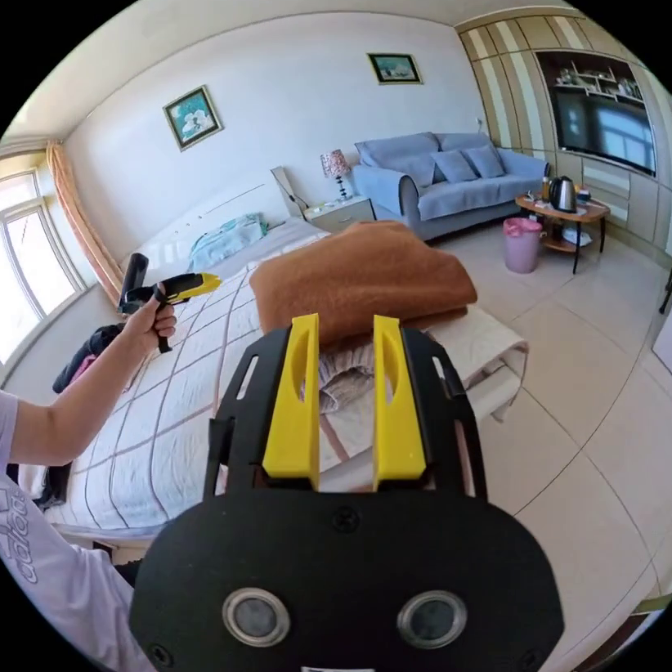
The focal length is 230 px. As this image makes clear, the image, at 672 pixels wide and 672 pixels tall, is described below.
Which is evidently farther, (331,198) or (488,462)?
(331,198)

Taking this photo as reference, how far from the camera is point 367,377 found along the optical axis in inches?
9.23

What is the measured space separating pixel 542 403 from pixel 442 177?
1981mm

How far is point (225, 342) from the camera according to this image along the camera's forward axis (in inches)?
18.32

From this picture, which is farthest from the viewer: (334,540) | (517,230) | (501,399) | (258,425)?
(517,230)

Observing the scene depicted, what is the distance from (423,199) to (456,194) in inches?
10.77

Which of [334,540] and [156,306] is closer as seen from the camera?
[334,540]

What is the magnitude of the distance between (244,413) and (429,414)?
0.209 ft

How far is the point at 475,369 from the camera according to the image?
223mm

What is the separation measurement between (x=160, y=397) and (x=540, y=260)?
192.6 cm

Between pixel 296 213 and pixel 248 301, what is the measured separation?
148.9cm

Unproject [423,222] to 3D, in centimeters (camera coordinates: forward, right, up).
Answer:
(135.5, 56.9, 76.3)

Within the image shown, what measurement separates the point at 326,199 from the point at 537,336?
185.9cm

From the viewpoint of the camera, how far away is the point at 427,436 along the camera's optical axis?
0.06 meters

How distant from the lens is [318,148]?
5.179 feet

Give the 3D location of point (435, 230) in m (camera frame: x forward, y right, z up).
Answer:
(1.403, 0.677, 0.744)

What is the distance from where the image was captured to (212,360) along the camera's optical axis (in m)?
0.42

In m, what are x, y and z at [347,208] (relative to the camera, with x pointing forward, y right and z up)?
(1.626, 0.080, 0.994)

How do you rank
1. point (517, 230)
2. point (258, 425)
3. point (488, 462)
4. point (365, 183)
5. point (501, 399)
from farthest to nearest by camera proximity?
point (365, 183) → point (517, 230) → point (488, 462) → point (501, 399) → point (258, 425)

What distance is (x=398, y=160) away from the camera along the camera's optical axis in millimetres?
1557

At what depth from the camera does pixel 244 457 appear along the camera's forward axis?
6.1 centimetres

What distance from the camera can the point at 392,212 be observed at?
1.43 m

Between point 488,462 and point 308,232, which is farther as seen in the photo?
point 308,232
